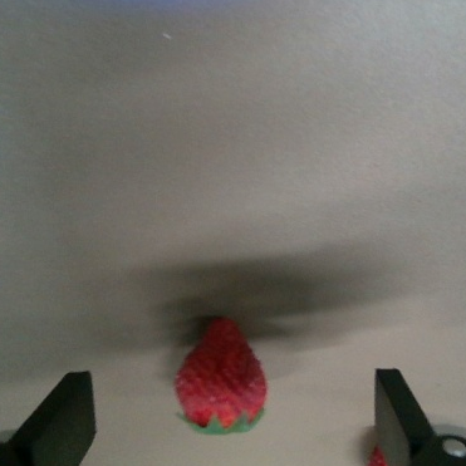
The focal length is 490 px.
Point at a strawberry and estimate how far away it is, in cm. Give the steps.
Pixel: (221, 378)
Opposite edges: (196, 429), (249, 346)
Apparent size = sqrt((249 - 196)^2 + (429 - 346)^2) = 98 px
True size: about 3.3 cm
Distance = focal length * true size / apparent size = 490 * 3.3 / 98 = 16.5 cm
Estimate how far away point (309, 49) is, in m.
0.133
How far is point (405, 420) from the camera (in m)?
0.117
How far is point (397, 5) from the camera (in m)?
0.129
